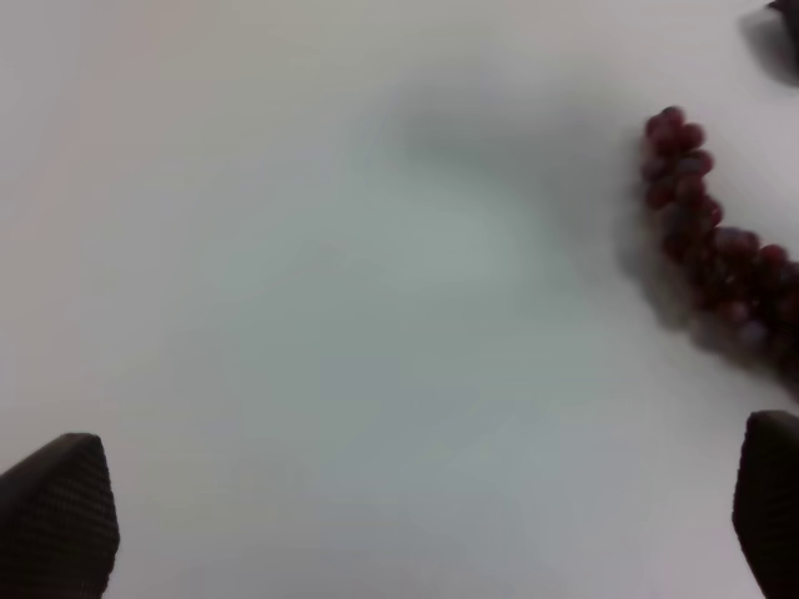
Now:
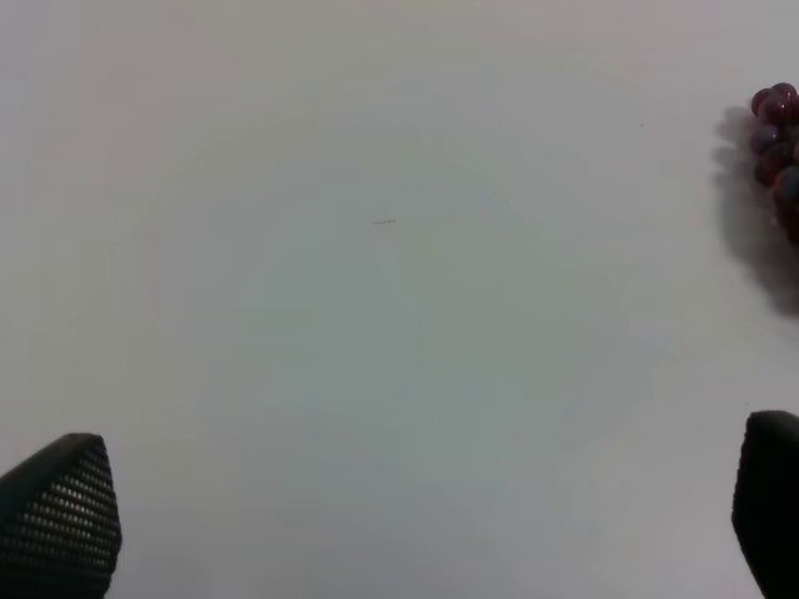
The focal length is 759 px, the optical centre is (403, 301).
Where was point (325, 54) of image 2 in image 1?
[257, 81]
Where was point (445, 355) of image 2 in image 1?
[387, 384]
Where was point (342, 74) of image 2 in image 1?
[276, 103]
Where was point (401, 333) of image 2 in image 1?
[348, 366]
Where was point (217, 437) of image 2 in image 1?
[197, 473]
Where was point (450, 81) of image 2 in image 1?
[377, 108]
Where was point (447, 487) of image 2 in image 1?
[394, 502]
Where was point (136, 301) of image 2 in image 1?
[109, 350]
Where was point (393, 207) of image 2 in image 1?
[334, 243]
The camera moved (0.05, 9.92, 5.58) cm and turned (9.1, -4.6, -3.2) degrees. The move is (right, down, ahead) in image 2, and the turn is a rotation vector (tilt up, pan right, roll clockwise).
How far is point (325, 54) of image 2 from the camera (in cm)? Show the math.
In image 1: (257, 81)
Lens distortion: small
Without the rotation = (257, 81) rotated by (-9.1, 4.6, 3.2) degrees = (332, 203)
Disparity in y = 203 − 54 = 149 px
Pixels from centre = 203 − 301 = -98 px
Depth = (focal length × move down − pixels from centre × move ahead) ÷ disparity = (759 × 9.92 − (-98) × 5.58) ÷ 149 = (7529.28 − (-546.84)) ÷ 149 = 8076.12 ÷ 149 = 54.2 cm
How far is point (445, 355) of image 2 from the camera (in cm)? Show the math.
In image 1: (387, 384)
Lens distortion: small
Without the rotation = (387, 384) rotated by (-9.1, 4.6, 3.2) degrees = (440, 510)
Disparity in y = 510 − 355 = 155 px
Pixels from centre = 510 − 301 = 209 px
Depth = (focal length × move down − pixels from centre × move ahead) ÷ disparity = (759 × 9.92 − 209 × 5.58) ÷ 155 = (7529.28 − 1166.22) ÷ 155 = 6363.06 ÷ 155 = 41.1 cm
